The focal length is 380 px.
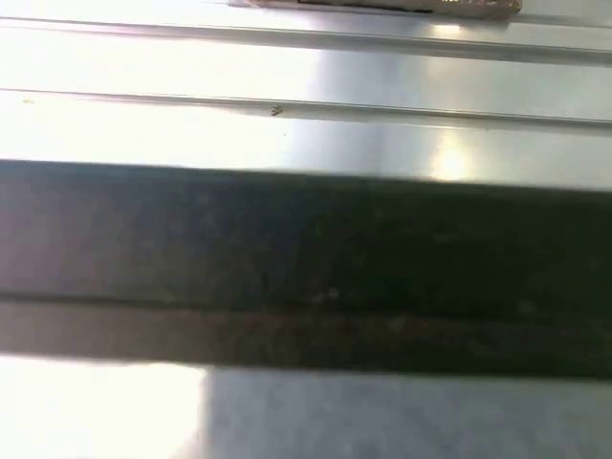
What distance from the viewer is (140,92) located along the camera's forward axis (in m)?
0.20

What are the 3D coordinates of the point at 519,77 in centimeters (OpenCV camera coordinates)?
(12.0, -8.6, 20.8)

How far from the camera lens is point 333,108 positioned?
0.21 m

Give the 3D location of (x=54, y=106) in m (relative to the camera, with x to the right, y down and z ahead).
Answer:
(-0.133, -0.068, 0.201)

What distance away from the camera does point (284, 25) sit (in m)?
0.21

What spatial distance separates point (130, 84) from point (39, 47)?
0.175 feet

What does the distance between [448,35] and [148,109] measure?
169 mm

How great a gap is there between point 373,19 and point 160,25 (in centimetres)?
11.7

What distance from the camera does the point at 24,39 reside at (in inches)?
7.98

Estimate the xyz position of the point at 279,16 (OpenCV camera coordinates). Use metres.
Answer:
(-0.013, -0.119, 0.207)

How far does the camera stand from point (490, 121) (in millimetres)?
208

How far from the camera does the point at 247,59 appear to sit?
0.21m

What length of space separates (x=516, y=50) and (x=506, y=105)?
0.109 feet

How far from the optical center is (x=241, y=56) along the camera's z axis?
0.675 ft

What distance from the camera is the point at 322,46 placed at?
0.21 m

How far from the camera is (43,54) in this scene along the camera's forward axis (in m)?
0.20

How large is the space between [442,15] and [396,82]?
0.05 metres

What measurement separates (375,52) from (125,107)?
0.14 meters
